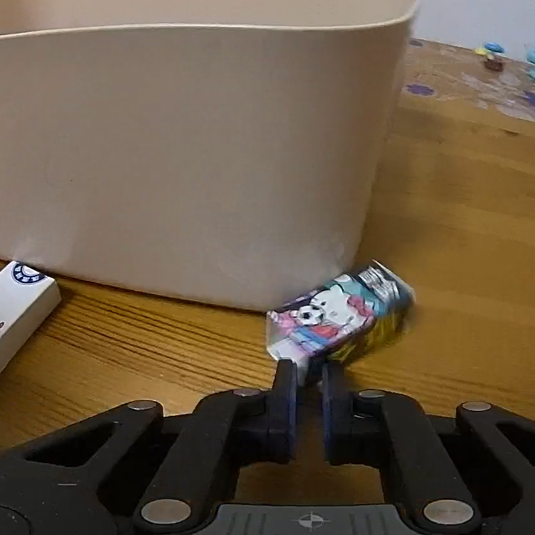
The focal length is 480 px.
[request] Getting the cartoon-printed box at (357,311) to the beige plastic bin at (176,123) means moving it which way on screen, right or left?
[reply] left
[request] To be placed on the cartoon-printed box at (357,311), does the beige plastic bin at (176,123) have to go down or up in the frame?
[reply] down
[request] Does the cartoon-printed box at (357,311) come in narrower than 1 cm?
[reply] nope
